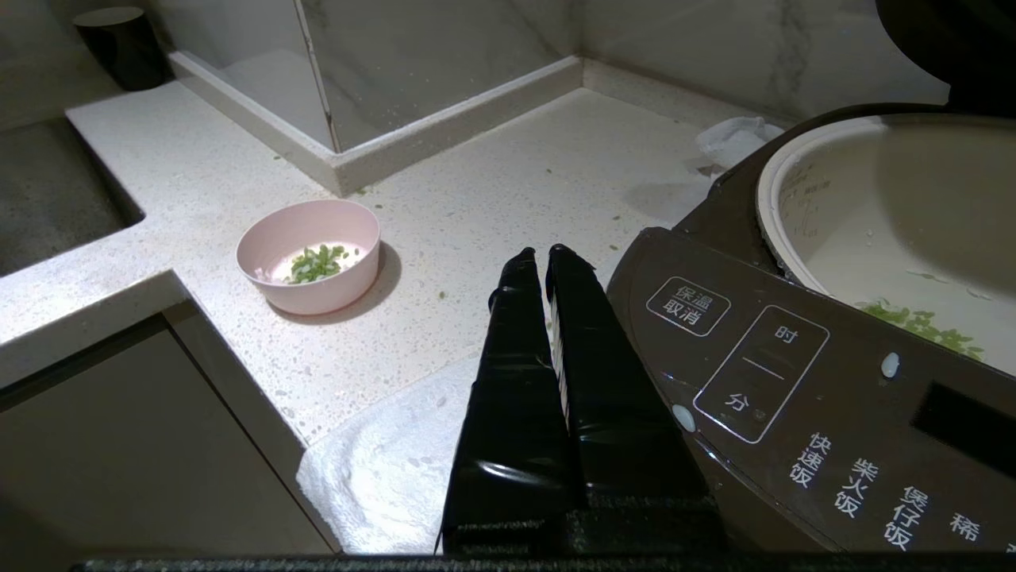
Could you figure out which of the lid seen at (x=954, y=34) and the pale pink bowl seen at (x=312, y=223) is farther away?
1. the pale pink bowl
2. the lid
1. the pale pink bowl
